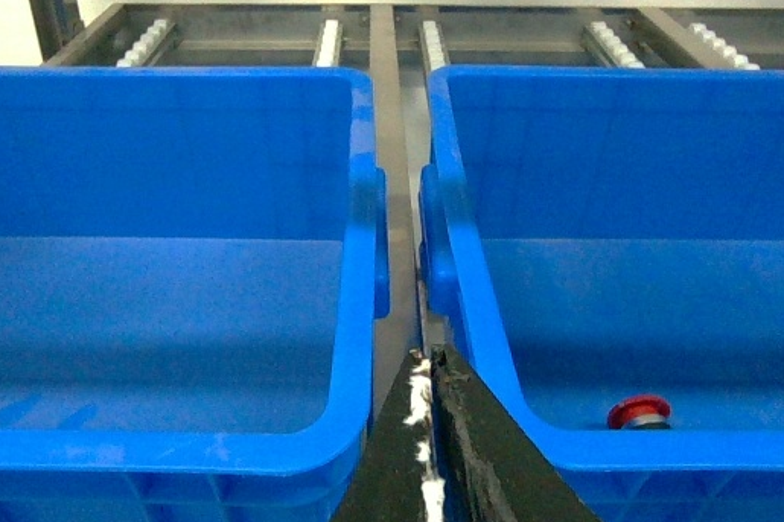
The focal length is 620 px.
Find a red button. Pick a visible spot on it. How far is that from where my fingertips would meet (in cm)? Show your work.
Where the fingertips would meet: pixel (426, 369), depth ≈ 10.0 cm
Red button: pixel (637, 413), depth ≈ 36.5 cm
Ahead = object depth - fingertip depth = 36.5 - 10.0 = 26.5 cm
Right of the fingertips ≈ 14.9 cm
Down from the fingertips ≈ 8.7 cm
Total distance = sqrt(ahead^2 + right^2 + down^2) = sqrt(26.5^2 + 14.9^2 + 8.7^2) = 31.6 cm
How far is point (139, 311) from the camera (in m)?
0.467
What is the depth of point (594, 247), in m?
0.523
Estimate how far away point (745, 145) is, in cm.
47.4
